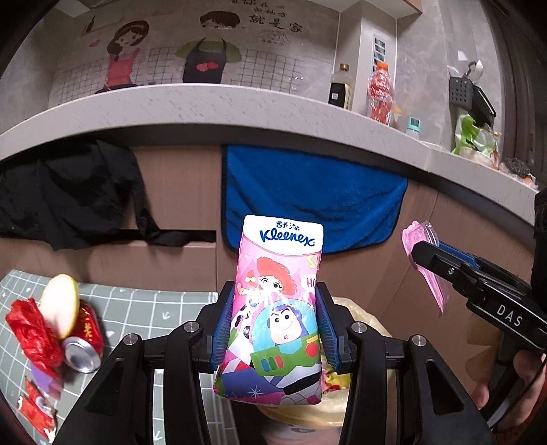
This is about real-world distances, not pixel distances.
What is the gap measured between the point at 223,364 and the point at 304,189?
272 mm

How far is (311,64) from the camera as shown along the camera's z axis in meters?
0.68

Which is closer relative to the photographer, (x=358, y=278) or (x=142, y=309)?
(x=142, y=309)

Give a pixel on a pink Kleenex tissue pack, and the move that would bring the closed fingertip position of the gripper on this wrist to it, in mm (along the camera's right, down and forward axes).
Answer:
[279, 308], offset (3, 2, -35)

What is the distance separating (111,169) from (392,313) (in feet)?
2.11

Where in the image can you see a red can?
[84,342]

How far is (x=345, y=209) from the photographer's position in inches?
13.76

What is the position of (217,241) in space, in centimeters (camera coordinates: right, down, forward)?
(-8.9, 1.6, 32.6)

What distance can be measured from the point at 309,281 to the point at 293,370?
4.7 centimetres

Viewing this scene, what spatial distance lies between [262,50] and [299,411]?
1047mm

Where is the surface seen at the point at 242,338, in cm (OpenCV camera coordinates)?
(-1.5, 5.0, 8.8)

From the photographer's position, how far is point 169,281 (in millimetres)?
336

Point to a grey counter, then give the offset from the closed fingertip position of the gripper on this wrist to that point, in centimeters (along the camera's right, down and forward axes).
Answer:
(239, 102), offset (-4.2, -19.4, 9.3)

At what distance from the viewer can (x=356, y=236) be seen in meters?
0.38

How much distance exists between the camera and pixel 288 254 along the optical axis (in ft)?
0.37

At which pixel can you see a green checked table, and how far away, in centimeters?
(147,308), 28.9 centimeters

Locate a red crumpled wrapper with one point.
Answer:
(31, 335)

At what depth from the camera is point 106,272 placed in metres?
0.29

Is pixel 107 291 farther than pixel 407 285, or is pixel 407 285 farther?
pixel 407 285

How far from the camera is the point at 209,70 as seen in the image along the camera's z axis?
61.2 cm

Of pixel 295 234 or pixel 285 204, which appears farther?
pixel 285 204

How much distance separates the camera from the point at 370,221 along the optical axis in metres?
0.38
